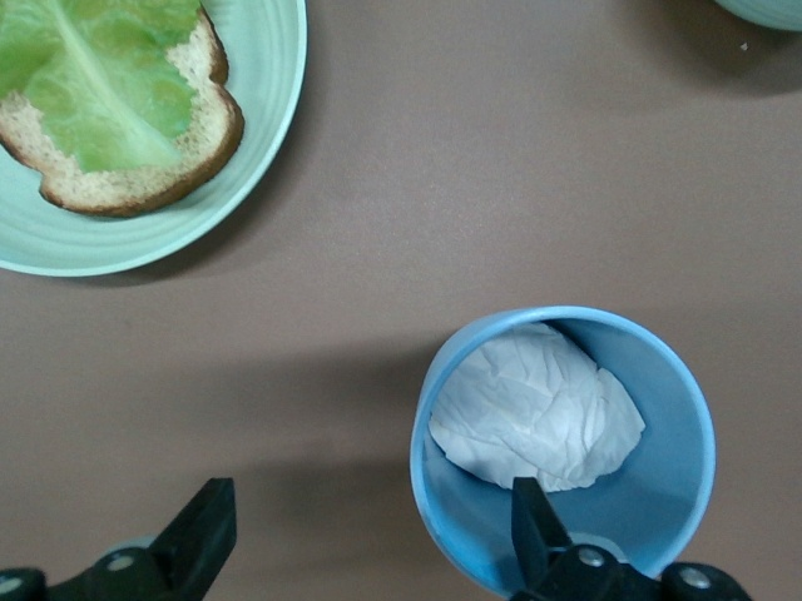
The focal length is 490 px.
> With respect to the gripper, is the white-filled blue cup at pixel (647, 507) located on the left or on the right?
From what I can see, right.
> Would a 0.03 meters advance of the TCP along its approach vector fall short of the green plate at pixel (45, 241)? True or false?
true
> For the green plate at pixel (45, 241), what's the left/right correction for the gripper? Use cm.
About 14.8 centimeters to the left.
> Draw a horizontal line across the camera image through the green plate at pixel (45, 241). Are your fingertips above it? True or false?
False.
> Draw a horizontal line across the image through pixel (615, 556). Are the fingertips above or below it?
The fingertips appear above pixel (615, 556) in the image.
